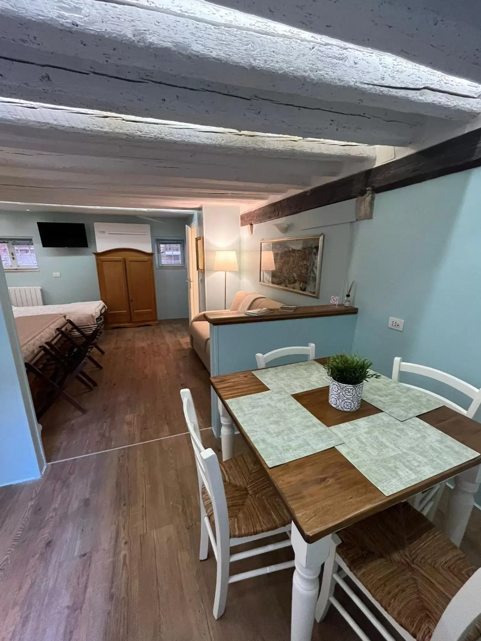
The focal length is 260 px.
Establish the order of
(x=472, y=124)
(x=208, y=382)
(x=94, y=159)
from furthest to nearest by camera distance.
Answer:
1. (x=208, y=382)
2. (x=94, y=159)
3. (x=472, y=124)

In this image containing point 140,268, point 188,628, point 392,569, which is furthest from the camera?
point 140,268

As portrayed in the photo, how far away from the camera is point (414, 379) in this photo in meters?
1.88

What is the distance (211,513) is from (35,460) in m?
1.48

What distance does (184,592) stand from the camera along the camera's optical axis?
1.21 metres

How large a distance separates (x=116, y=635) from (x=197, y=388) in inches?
80.2

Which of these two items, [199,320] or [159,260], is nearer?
[199,320]

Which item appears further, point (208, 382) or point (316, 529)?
point (208, 382)

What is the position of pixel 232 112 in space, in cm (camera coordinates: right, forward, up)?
(-4, 126, 100)

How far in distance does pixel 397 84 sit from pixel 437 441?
4.70 ft

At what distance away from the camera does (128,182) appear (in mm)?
2559

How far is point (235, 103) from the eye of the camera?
1236 mm

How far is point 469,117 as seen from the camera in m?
1.37

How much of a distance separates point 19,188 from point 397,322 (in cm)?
405

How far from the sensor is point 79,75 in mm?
1034

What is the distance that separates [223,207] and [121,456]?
149 inches

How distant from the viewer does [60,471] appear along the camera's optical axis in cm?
191

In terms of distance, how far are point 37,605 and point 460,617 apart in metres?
1.63

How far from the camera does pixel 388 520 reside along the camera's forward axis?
1.01 metres

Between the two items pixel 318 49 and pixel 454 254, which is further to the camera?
pixel 454 254

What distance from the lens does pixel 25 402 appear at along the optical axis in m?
1.74

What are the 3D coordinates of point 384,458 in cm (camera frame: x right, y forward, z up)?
(51, 92, -49)

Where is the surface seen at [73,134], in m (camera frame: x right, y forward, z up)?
(-0.92, 1.46, 1.03)
